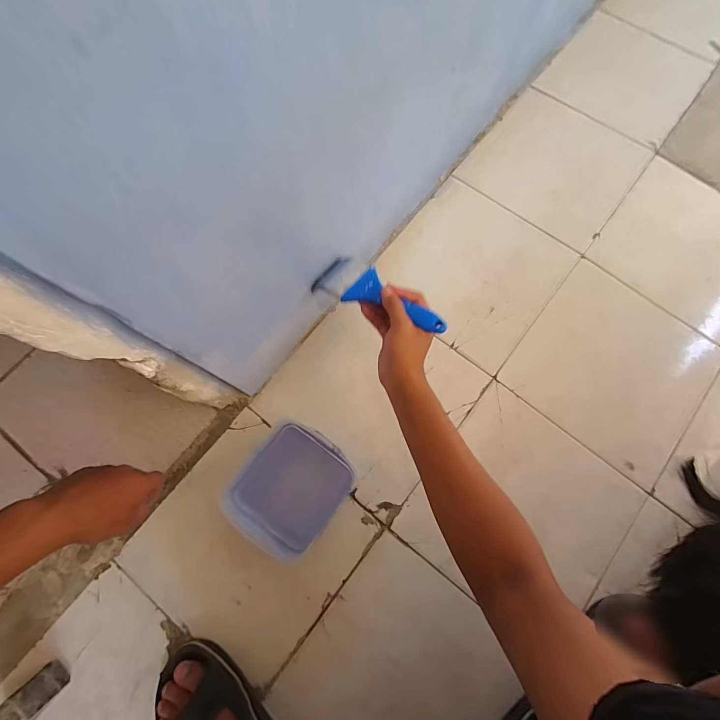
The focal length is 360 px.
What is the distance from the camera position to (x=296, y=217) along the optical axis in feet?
1.32

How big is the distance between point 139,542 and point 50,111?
0.60 m

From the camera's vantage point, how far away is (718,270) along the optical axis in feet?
2.23

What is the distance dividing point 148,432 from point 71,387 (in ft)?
0.54

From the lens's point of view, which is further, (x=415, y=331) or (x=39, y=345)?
(x=415, y=331)

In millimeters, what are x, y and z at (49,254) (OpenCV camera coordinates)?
(-174, -59, 204)

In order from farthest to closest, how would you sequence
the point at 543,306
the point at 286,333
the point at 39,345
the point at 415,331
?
the point at 543,306 > the point at 286,333 > the point at 415,331 > the point at 39,345

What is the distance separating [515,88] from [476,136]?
14.4 centimetres

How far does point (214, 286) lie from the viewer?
1.137 ft

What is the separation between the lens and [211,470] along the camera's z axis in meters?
0.59

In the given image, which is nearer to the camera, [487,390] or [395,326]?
[395,326]

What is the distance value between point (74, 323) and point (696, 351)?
874 millimetres

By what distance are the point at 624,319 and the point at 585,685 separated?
1.777ft

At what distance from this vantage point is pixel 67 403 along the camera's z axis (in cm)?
61.4

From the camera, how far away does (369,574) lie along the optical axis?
1.789 feet

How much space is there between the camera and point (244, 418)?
0.61 meters

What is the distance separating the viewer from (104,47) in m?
0.17

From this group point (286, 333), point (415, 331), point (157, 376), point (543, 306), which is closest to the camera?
point (157, 376)

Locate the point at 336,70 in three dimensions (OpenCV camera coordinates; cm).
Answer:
(-2.0, -24.5, 30.7)

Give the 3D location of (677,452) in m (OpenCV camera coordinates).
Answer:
(0.523, 0.153, 0.599)

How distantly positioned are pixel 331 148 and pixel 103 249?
251mm

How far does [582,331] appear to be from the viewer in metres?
0.63

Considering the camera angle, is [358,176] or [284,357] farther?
[284,357]
